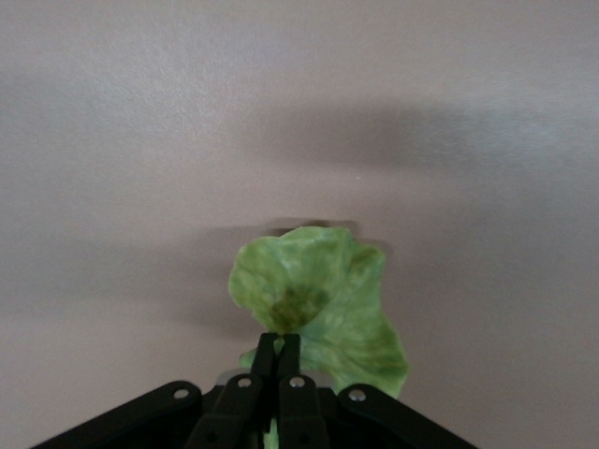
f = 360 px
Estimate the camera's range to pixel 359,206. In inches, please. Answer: 8.7 inches
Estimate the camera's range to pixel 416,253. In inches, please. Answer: 9.1 inches
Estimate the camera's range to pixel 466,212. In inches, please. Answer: 8.8 inches
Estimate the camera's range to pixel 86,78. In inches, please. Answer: 7.7 inches
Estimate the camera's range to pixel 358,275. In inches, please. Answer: 7.4 inches
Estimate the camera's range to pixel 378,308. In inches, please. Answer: 7.3 inches
